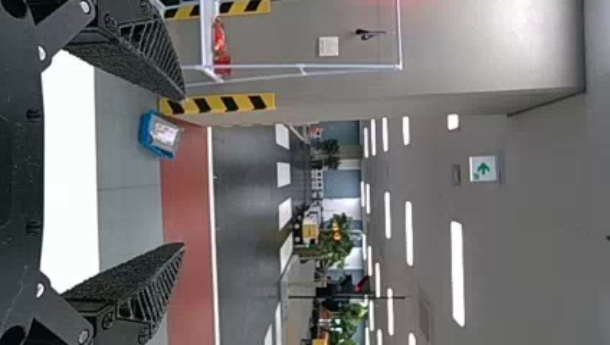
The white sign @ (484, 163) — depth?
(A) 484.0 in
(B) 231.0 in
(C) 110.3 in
C
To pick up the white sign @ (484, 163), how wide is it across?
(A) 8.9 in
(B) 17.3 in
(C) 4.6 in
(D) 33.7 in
A
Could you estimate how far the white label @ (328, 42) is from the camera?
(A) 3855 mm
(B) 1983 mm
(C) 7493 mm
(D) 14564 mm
B
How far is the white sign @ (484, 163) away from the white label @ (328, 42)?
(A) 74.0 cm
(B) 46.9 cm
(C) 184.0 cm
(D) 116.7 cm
C
